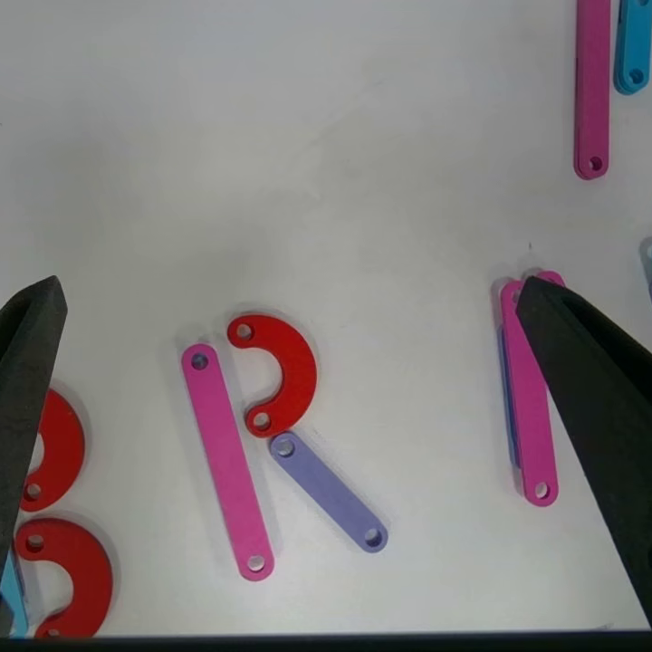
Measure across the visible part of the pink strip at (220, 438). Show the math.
Physical size ≈ 13.2 cm
Endpoints: (195, 345), (260, 580)
Apparent size = sqrt((260 - 195)^2 + (580 - 345)^2) = 244 px
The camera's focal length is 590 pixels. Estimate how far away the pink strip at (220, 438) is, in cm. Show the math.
Depth = focal length * physical size / apparent size = 590 * 13.2 / 244 = 31.9 cm
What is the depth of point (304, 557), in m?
0.33
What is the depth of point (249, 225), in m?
0.34
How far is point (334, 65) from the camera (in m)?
0.35
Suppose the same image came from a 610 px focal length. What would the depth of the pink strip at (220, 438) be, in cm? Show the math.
Depth = focal length * physical size / apparent size = 610 * 13.2 / 244 = 33.0 cm
